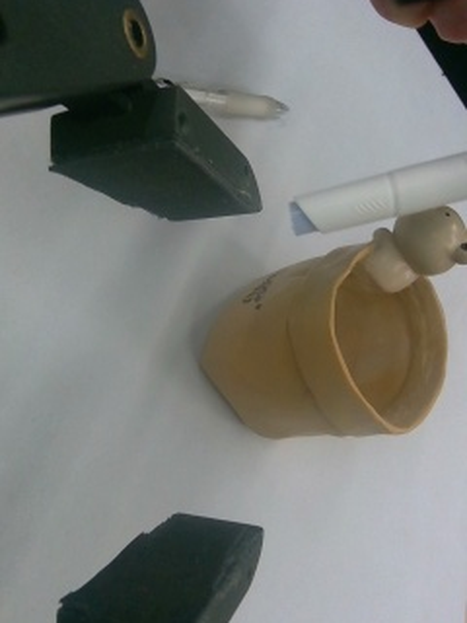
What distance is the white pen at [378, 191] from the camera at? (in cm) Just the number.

11.6

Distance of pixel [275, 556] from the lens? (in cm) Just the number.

19.2

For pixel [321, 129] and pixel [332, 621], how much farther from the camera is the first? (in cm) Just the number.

9.4

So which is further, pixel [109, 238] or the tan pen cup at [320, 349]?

pixel [109, 238]

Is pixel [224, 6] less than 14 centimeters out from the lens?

No.

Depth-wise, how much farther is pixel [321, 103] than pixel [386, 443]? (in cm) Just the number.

4.0

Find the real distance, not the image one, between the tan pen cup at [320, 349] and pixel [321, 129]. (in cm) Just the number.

21.2

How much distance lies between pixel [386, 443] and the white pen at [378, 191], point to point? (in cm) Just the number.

19.5

